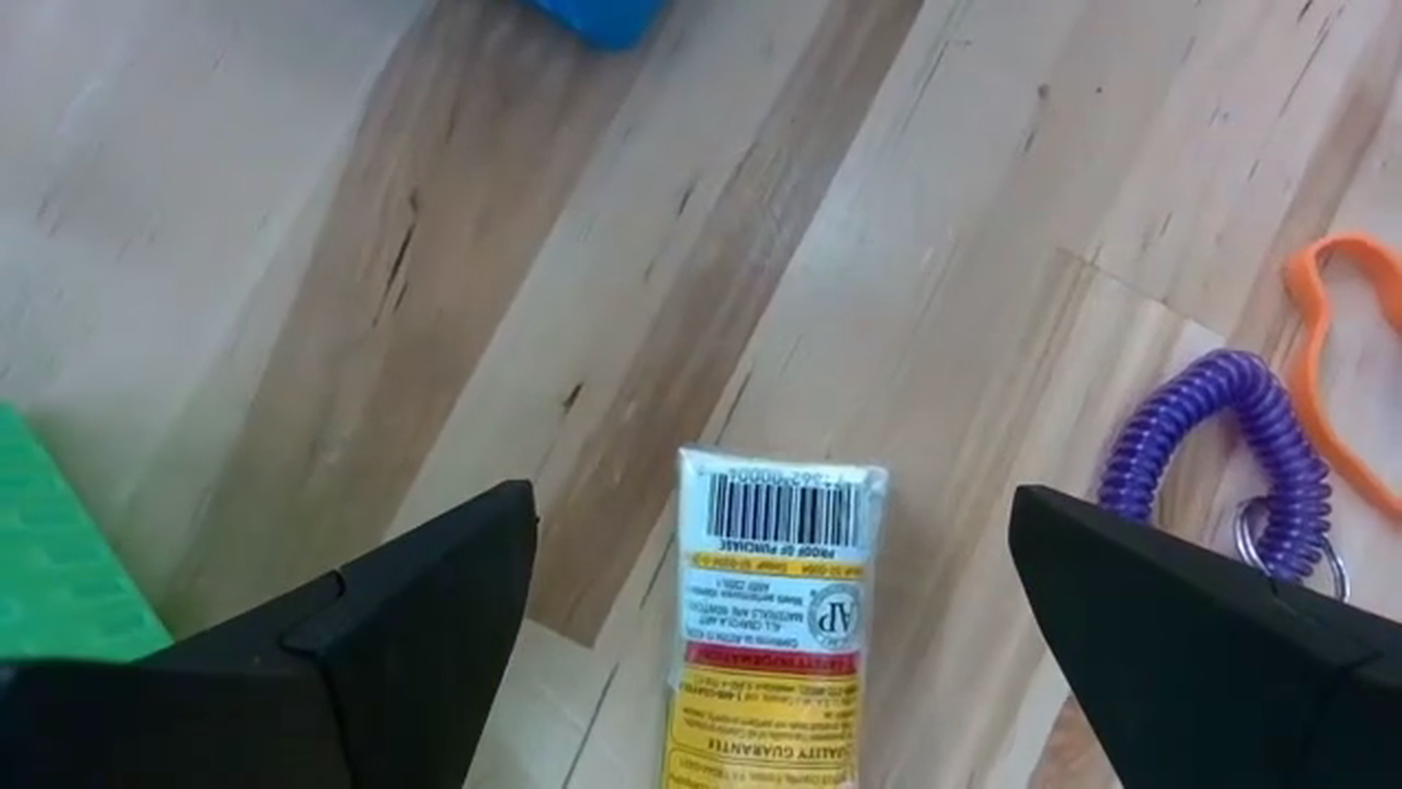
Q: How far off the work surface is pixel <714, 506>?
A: Approximately 15 millimetres
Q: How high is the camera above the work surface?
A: Approximately 136 millimetres
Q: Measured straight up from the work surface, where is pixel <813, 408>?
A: Approximately 0 millimetres
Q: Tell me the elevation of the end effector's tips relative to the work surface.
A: Approximately 27 millimetres
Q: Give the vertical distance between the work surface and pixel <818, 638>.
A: Approximately 18 millimetres
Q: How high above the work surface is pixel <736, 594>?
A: Approximately 16 millimetres
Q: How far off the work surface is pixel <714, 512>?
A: Approximately 15 millimetres
